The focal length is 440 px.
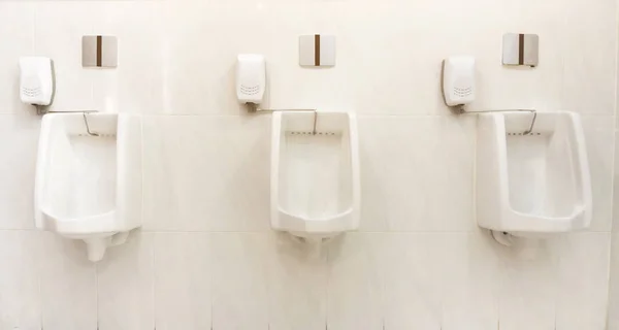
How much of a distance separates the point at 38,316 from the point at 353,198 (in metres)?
1.20

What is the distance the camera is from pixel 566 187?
1456 mm

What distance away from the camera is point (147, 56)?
5.04ft

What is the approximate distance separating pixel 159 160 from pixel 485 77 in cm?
118

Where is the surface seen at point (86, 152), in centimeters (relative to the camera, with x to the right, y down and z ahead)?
(-76, -4, 150)

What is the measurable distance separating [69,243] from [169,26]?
84 cm

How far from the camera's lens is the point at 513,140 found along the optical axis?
1512mm

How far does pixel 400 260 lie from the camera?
5.08ft

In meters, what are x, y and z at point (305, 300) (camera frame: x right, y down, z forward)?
(-0.01, 0.48, 1.55)

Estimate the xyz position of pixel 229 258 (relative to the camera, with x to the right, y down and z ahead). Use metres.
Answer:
(-0.28, 0.33, 1.54)

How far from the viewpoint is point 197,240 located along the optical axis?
1546 mm

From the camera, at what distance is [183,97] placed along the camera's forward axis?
154cm

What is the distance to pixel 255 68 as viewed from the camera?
1.45m

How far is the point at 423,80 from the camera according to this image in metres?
1.54

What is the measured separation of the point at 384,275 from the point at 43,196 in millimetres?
1143

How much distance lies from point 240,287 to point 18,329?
32.1 inches

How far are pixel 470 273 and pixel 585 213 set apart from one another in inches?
16.3

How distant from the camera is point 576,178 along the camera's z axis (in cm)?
141
